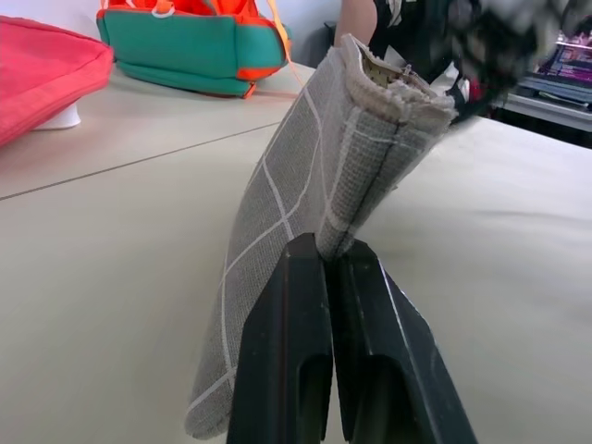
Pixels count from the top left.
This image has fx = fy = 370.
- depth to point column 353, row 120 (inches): 2.5
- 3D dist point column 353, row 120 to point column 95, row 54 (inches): 14.1
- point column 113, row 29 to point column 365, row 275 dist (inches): 21.6
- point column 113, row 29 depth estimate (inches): 18.7
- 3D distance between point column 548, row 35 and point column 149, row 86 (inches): 17.5
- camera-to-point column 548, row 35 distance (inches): 7.8
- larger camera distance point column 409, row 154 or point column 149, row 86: point column 149, row 86
